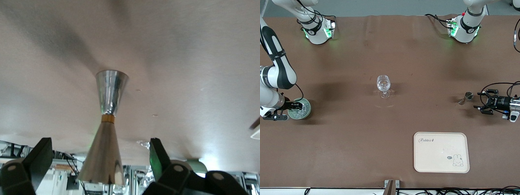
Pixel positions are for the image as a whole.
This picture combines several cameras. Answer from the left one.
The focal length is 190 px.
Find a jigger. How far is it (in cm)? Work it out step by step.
Position in the image: (107, 126)
Opposite edges: (100, 183), (112, 69)
Size in pixels = √((112 - 100)² + (183 - 69)²) = 115 px
Actual size ≈ 11.5 cm
Distance = focal length × actual size / size in pixels = 190 × 11.5 / 115 = 19.0 cm
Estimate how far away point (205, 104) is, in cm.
28.8
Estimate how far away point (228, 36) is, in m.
0.153
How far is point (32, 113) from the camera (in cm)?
39.9
